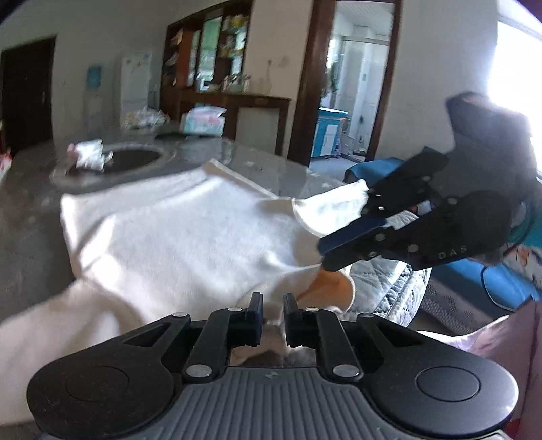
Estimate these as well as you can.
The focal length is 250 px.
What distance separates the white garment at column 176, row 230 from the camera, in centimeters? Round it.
Approximately 26 cm.
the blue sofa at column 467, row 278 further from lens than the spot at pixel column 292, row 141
Nope.
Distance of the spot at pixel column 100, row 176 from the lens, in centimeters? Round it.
That's 38 cm.
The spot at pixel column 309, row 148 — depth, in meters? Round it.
2.45 m from the camera.
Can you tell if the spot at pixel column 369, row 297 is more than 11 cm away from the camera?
Yep.
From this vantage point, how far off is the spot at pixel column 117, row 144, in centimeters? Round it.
It's about 59 cm away.
